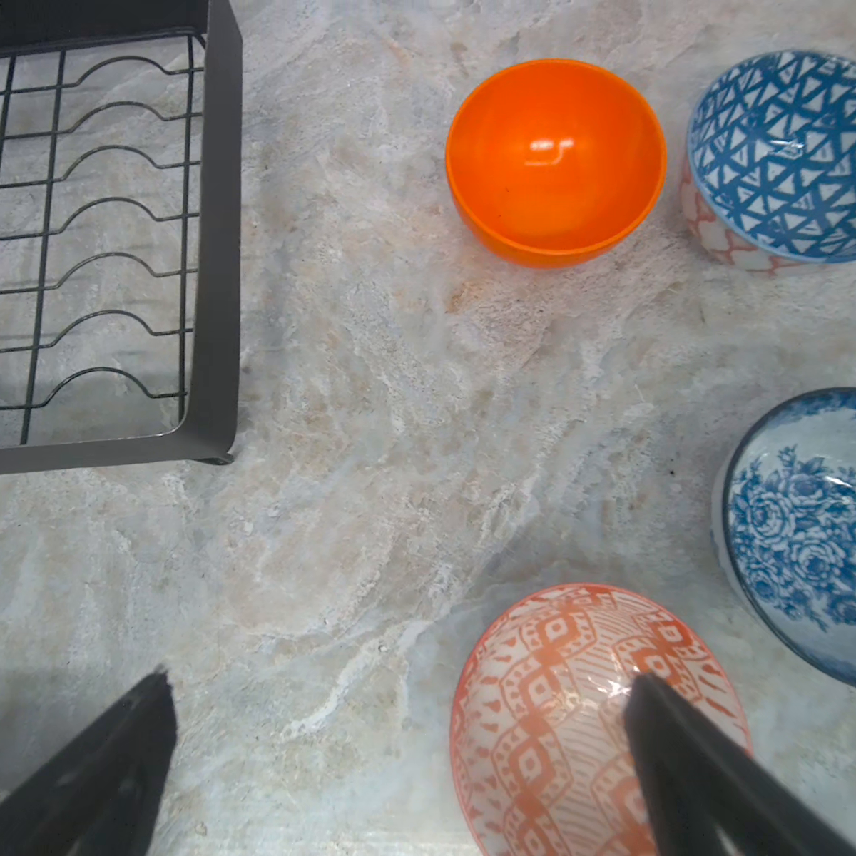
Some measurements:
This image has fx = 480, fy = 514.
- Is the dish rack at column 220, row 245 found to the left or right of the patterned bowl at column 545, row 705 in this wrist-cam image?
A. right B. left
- B
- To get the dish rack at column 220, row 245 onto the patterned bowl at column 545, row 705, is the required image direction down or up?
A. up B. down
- B
